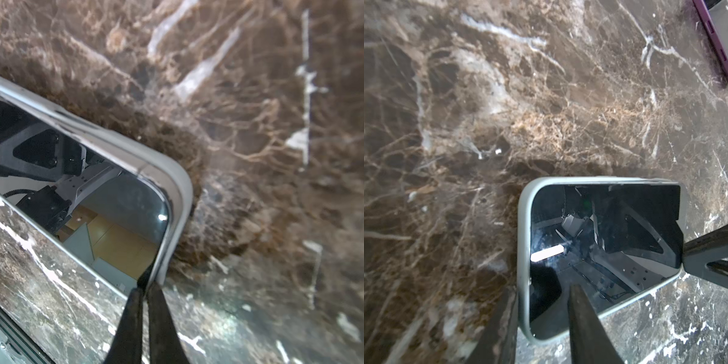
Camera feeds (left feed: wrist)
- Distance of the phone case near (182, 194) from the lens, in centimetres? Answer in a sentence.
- I'd estimate 7.3 centimeters.
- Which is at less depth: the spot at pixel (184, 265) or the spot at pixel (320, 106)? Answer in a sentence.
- Pretty sure it's the spot at pixel (320, 106).
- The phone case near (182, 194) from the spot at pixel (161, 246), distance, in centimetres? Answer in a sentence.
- It comes to 2.2 centimeters.
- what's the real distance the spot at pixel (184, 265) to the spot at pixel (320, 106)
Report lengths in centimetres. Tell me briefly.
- Approximately 7.1 centimeters.
